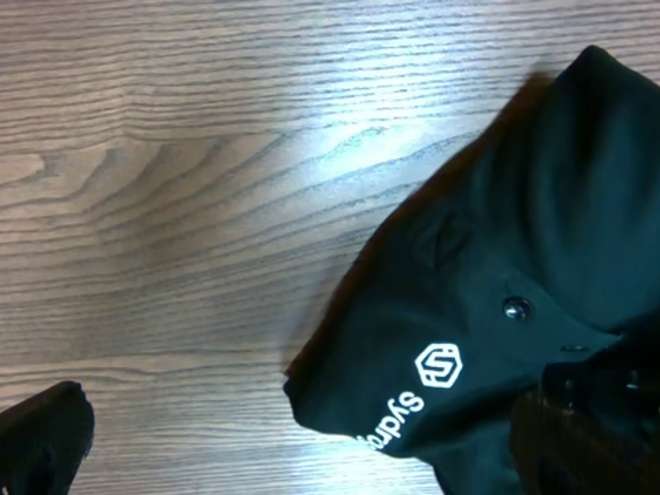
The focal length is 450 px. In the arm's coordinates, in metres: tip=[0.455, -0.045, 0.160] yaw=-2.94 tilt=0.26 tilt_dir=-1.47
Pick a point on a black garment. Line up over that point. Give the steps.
Black garment: at (572, 235)
Where the gripper would land: (291, 251)
Gap right in the image ≈ 0.138 m
Gap up in the image ≈ 0.018 m
Image right, in the arm's axes = (cos(yaw), sin(yaw)) = (cos(-2.94), sin(-2.94)) = (-0.980, -0.200)
Image up, in the arm's axes = (-sin(yaw), cos(yaw)) = (0.200, -0.980)
Move = gap right · image right + gap up · image up = 0.138 · (-0.980, -0.200) + 0.018 · (0.200, -0.980) = (-0.132, -0.045) m
New position = tip + move = (0.455, -0.045) + (-0.132, -0.045) = (0.323, -0.090) m
Length of the move = √((-0.132)² + (-0.045)²) = 0.139 m
Lined up before moving (within 0.02 m)? 0.139 ≥ 0.02, so no
